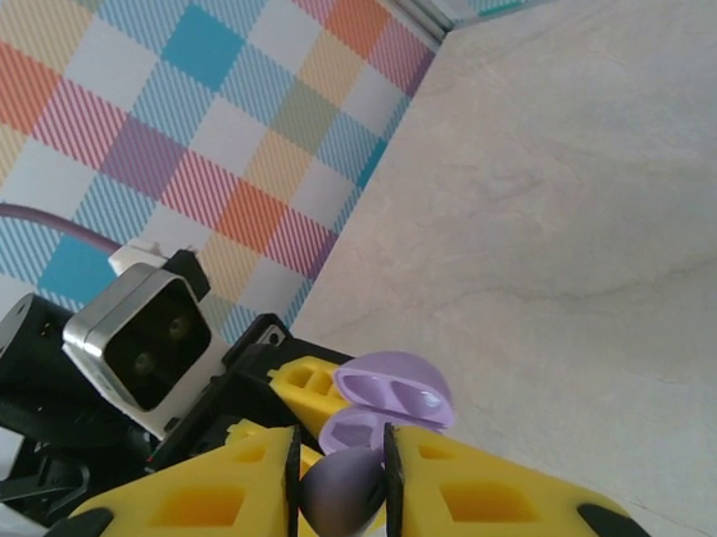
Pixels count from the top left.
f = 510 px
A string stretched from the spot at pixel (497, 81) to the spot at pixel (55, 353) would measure fifty-seven centimetres.
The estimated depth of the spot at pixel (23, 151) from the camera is sixty-one centimetres.
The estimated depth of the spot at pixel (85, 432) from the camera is twenty-six centimetres.
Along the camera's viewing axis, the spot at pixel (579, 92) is fifty-one centimetres out.
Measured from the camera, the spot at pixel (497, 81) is sixty-three centimetres away.
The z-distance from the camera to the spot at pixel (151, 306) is eighteen centimetres.
